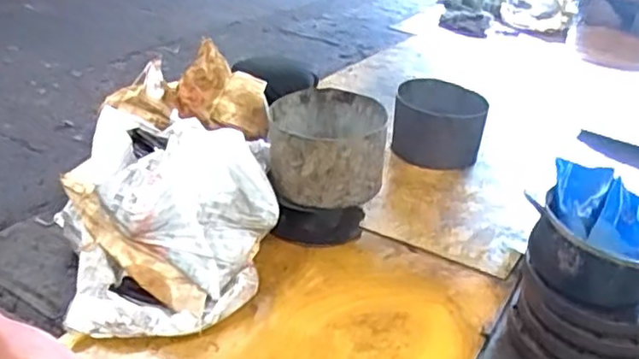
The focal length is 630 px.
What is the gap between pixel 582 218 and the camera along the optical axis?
117.2 cm

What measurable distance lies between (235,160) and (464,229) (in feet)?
2.10

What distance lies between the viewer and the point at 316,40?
292.8 cm

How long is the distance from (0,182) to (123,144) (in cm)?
51.0

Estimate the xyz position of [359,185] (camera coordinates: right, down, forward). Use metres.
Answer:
(0.091, 0.015, 1.457)

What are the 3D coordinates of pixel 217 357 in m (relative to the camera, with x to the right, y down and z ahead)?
(-0.201, 0.351, 1.248)

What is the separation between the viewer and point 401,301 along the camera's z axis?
4.511ft

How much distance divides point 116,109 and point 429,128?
94.8 cm

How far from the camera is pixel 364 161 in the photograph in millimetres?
1421

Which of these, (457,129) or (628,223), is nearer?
(628,223)

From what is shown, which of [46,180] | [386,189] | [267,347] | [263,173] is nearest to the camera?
[267,347]

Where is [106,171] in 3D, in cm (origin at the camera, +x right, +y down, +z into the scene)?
(-43.7, -1.7, 130.0)

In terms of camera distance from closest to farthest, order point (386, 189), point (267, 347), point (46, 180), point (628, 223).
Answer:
point (628, 223) → point (267, 347) → point (46, 180) → point (386, 189)

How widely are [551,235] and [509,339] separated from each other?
0.831ft

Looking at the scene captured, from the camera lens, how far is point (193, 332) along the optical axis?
1.25 meters

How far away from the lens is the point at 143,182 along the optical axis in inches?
51.30

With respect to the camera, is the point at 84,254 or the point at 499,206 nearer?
the point at 84,254

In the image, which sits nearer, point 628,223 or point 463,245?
point 628,223

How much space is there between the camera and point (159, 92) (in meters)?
1.48

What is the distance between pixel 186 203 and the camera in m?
1.32

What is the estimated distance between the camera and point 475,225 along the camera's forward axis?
1671mm

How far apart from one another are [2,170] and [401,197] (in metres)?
1.07

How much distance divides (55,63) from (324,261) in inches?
56.42
